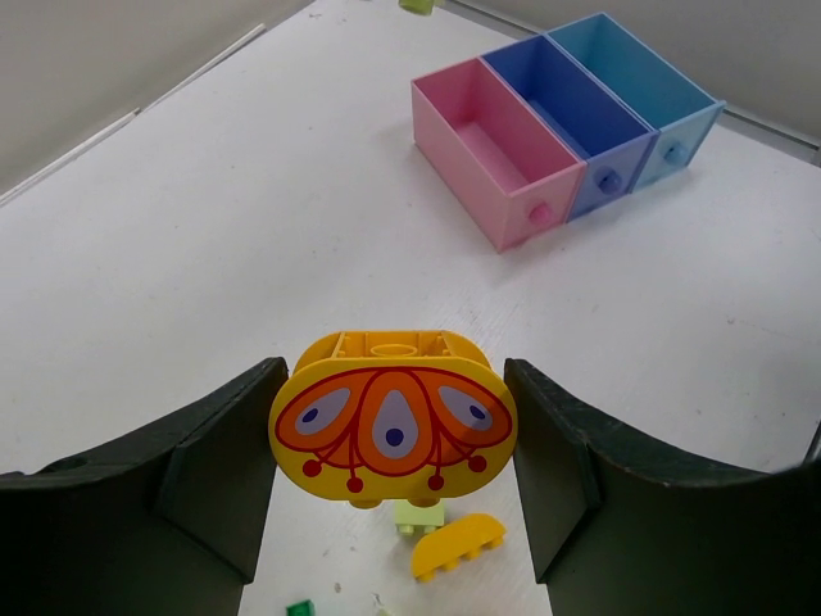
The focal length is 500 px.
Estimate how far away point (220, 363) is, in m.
0.401
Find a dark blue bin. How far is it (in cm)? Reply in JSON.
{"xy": [583, 112], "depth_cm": 48.1}
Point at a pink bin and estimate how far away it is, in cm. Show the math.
Pixel: (515, 176)
Edges: (438, 72), (555, 225)
Apparent size = sqrt((555 - 438)^2 + (225 - 72)^2) = 193 px
Real size ≈ 18.0 cm
Depth = focal length * real size / apparent size = 500 * 18.0 / 193 = 46.6 cm
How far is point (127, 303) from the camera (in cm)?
43.1
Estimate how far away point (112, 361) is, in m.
0.404
